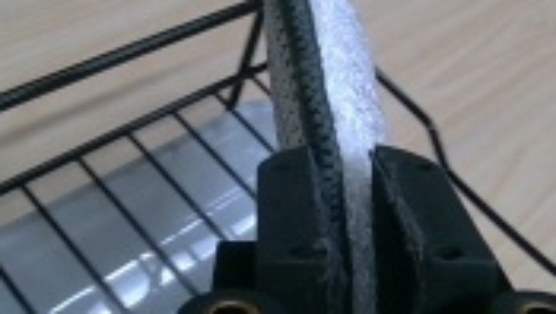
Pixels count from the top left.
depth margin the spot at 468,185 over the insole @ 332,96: 15.2 centimeters
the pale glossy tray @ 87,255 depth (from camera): 18.9 centimeters
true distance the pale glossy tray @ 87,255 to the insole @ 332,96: 9.6 centimeters
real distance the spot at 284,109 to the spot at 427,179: 5.2 centimeters
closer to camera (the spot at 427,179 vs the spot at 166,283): The spot at 427,179
